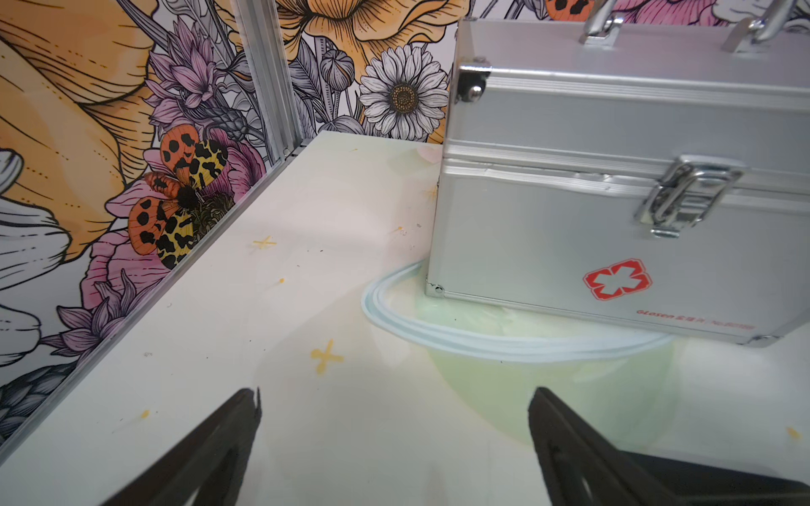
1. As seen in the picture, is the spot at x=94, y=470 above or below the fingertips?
below
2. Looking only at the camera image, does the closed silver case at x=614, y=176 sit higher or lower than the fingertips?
higher
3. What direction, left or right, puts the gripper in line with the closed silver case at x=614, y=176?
right
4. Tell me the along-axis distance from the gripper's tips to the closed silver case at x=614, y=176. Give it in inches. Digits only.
3.3
